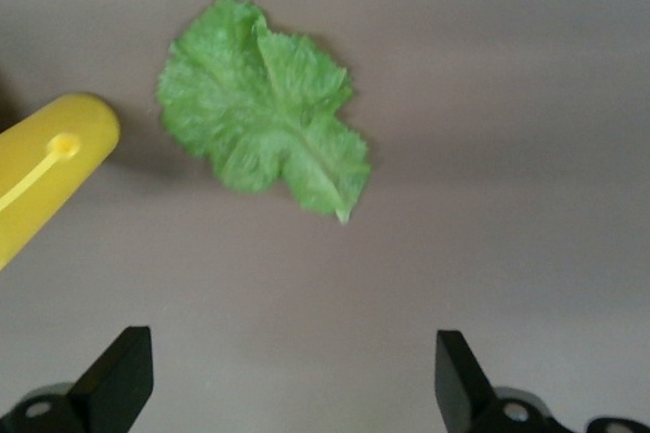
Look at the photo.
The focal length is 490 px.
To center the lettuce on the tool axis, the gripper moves 2.9 cm left and 7.7 cm up.
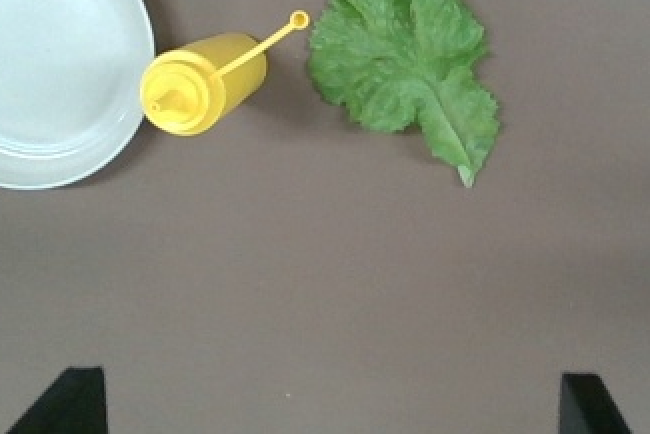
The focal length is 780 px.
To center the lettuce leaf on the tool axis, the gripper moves 2.6 cm right and 4.6 cm up.
